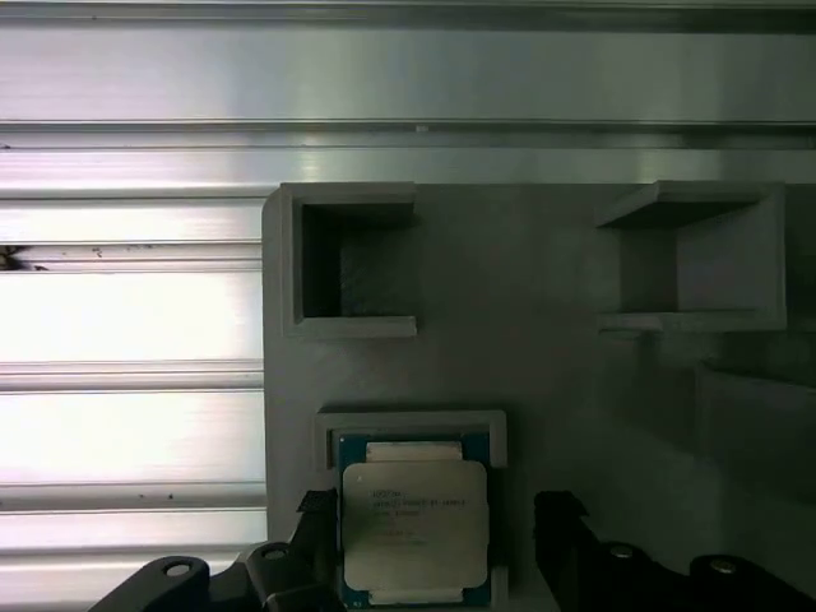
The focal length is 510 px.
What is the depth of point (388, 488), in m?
0.15
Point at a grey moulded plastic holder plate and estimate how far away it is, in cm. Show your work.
Location: (321, 213)
Endpoints: (341, 184), (343, 338)
Size in the image = sqrt((343 - 341)^2 + (338 - 184)^2) = 154 px
True size ≈ 3.9 cm
Depth = focal length * true size / size in the image = 510 * 3.9 / 154 = 12.9 cm
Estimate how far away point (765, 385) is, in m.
0.14
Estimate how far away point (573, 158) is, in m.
0.17
